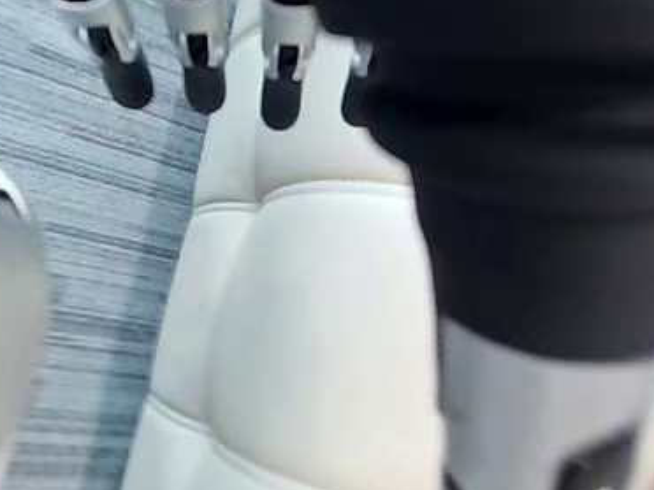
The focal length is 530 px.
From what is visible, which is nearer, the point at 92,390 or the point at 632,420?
the point at 632,420

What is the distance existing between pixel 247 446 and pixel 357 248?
146mm

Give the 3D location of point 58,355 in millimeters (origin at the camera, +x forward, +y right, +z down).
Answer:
(538, -281, 116)

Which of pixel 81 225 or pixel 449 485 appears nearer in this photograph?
pixel 449 485

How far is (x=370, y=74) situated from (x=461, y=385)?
0.133 ft

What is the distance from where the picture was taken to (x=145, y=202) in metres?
0.601

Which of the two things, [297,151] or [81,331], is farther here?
[81,331]

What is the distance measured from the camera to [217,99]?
181 millimetres

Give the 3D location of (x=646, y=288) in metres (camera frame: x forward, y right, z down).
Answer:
(0.058, 0.032, 0.004)

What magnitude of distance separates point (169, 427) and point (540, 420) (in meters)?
0.431

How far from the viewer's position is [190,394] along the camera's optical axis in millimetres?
435

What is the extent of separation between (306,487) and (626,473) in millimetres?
267

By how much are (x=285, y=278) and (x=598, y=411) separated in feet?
0.969

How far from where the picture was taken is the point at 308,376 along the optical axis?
32.5cm

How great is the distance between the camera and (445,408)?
0.076m

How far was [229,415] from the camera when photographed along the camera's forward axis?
37.1 cm

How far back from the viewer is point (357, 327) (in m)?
0.321

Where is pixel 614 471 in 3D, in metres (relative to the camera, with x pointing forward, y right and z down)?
(0.072, 0.035, 0.028)

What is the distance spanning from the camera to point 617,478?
0.241 ft

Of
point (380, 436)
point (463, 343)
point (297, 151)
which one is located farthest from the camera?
point (297, 151)

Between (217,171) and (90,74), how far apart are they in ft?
0.727

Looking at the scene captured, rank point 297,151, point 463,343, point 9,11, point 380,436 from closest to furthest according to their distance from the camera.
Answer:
1. point 463,343
2. point 380,436
3. point 297,151
4. point 9,11

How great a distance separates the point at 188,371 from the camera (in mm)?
447
